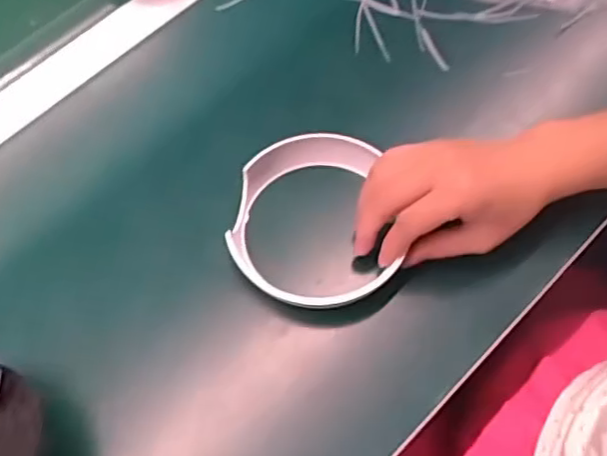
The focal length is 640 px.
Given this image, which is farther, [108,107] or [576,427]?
[108,107]

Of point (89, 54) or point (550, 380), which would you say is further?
point (89, 54)

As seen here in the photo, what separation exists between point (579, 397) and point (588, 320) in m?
0.089

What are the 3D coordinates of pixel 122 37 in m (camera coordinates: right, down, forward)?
(-0.150, -0.158, 0.533)

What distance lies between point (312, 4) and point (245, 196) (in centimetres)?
19.3

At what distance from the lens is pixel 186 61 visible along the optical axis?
19.98 inches

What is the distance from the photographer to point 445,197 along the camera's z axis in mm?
365

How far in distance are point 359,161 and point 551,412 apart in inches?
8.66

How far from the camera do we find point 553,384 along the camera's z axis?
46.6 centimetres

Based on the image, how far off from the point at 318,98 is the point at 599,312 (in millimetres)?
287

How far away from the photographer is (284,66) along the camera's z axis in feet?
1.724

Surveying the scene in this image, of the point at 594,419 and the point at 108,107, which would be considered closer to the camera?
the point at 594,419

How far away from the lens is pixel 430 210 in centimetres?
36.7

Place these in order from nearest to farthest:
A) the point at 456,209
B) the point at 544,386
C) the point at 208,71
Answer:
1. the point at 456,209
2. the point at 544,386
3. the point at 208,71

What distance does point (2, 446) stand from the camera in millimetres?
320

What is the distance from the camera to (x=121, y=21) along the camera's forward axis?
529mm

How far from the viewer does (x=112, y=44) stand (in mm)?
530

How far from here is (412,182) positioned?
1.232 ft

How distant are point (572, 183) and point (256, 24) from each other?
0.273 m

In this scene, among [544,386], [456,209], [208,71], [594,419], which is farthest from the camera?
[208,71]

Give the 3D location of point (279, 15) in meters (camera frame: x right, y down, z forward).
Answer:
(-0.020, -0.172, 0.521)

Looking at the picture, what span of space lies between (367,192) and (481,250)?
7.9 cm

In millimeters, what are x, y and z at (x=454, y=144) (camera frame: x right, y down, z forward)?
(88, -48, 374)
